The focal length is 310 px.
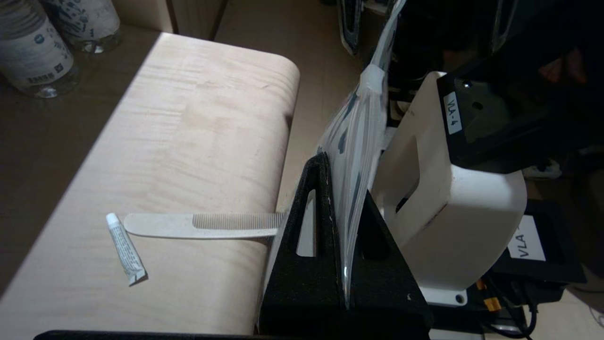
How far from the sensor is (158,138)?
34.9cm

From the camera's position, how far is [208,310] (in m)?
0.27

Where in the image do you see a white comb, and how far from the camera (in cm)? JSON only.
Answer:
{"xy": [203, 225], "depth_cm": 30.3}

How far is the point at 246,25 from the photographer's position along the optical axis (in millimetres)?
1617

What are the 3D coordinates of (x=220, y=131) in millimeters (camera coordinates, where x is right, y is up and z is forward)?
(-100, 51, 367)

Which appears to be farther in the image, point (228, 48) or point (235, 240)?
point (228, 48)

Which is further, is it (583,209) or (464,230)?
(583,209)

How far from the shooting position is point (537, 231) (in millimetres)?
425

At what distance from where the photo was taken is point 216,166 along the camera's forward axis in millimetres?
342

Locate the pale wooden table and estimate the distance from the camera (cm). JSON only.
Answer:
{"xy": [189, 117], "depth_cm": 37.0}

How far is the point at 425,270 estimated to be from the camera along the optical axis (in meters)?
0.34

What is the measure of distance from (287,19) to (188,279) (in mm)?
1700

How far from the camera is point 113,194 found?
0.31m

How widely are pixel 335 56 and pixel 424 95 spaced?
4.654ft

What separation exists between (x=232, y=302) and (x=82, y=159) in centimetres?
22.1

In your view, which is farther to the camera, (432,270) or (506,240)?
(432,270)

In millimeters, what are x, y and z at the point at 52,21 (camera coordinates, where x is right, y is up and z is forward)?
(-301, 182, 360)

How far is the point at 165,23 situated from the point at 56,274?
34.6 cm

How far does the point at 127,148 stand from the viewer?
337 millimetres
